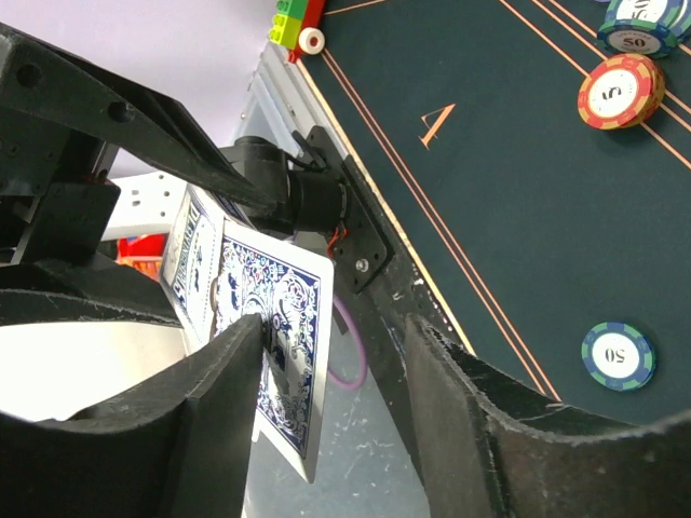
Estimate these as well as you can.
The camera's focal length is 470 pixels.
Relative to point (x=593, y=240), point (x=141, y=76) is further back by 32cm.
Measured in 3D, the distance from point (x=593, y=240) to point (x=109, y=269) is 28cm.
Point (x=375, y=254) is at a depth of 46cm.
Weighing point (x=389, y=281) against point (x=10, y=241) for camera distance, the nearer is point (x=10, y=241).
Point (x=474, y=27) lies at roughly 38cm from the camera.
